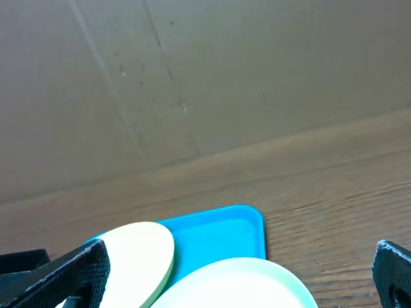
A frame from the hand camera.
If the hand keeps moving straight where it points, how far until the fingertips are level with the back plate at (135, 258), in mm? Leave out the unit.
221
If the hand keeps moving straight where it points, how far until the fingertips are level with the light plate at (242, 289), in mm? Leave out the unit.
128
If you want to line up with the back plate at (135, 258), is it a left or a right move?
left
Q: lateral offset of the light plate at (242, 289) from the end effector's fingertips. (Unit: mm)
right by 2
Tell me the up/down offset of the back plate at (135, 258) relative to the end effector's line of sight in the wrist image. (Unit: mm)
down by 226
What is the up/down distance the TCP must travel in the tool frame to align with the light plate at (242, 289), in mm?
down by 174
